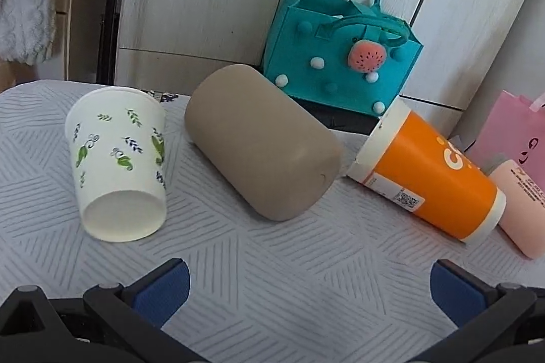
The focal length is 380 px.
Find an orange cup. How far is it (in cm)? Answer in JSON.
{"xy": [406, 162], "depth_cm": 29.2}
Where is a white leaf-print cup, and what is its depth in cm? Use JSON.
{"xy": [114, 126], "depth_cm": 20.0}
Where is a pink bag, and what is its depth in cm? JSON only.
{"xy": [524, 130], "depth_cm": 84.3}
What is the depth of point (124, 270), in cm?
19.7
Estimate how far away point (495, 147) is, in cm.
92.2
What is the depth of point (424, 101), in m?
1.094
